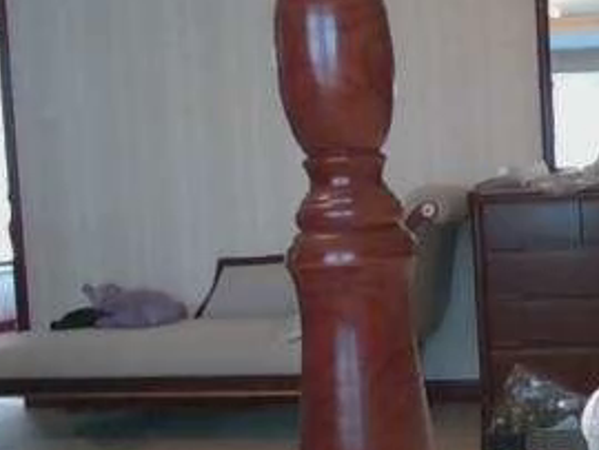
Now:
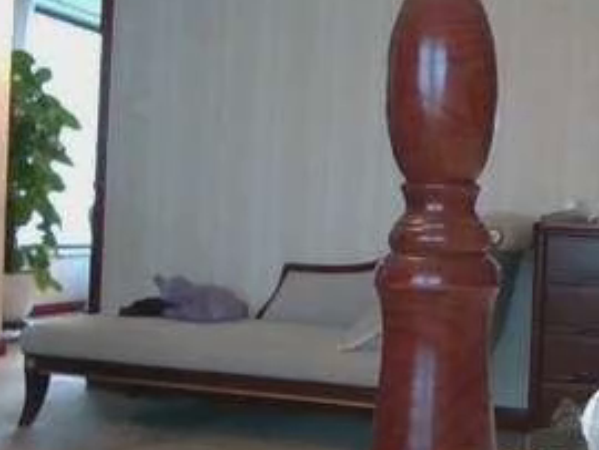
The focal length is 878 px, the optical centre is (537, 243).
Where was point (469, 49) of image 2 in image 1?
[359, 14]
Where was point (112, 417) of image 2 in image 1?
[54, 435]
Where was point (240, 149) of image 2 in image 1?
[159, 147]
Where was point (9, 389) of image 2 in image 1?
out of view
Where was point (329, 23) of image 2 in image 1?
[237, 8]
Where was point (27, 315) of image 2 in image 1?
out of view
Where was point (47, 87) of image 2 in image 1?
out of view
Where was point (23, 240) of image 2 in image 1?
out of view
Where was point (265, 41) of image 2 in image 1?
[172, 32]
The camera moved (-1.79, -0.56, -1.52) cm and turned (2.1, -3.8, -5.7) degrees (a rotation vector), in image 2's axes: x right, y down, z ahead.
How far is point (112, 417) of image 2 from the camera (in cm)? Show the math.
Match in image 1: (54, 435)
Lens distortion: small
With the camera's turn undone = (54, 435) rotated by (-2.1, 3.8, 5.7) degrees = (106, 417)
Shift in x = 106 - 112 = -6 px, too small to triangulate
Estimated depth ≈ 341.9 cm
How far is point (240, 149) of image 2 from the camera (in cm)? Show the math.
Match in image 1: (159, 147)
Lens distortion: small
With the camera's turn undone = (159, 147) rotated by (-2.1, 3.8, 5.7) degrees = (237, 148)
Shift in x = 237 - 240 = -3 px, too small to triangulate
Estimated depth ≈ 387.0 cm
